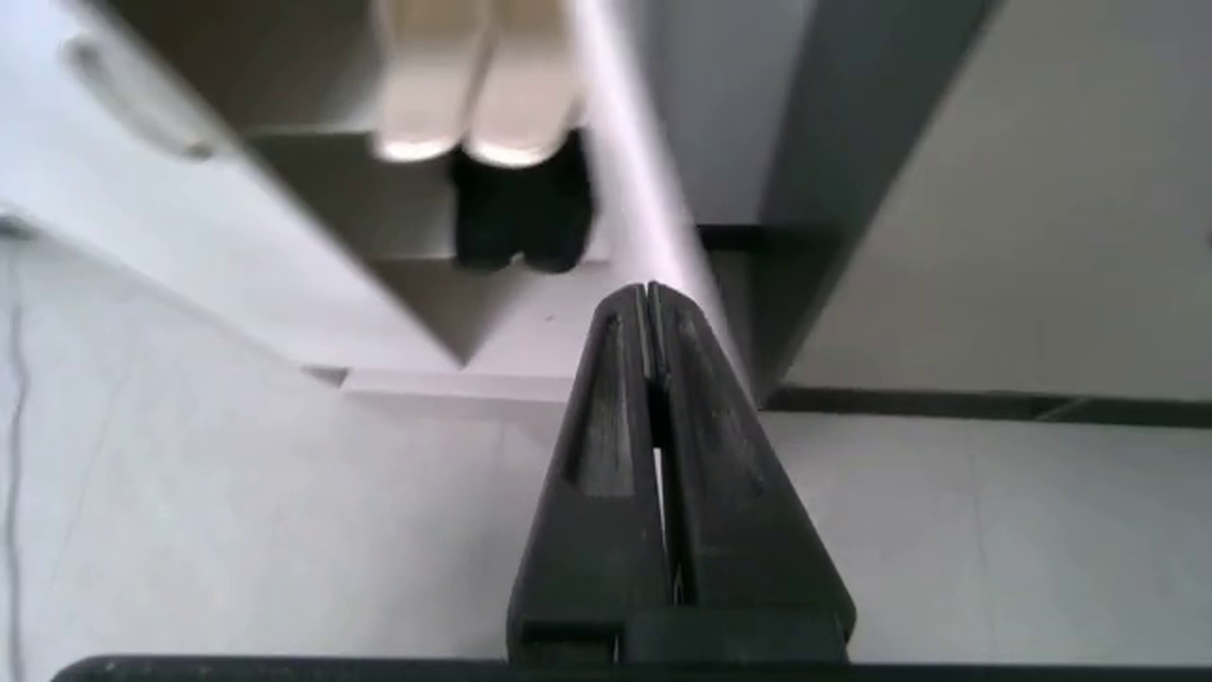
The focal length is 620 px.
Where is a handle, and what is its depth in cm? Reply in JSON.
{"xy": [86, 63], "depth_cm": 34.9}
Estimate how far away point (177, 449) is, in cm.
116.1
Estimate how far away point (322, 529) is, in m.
1.07
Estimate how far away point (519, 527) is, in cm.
103.5
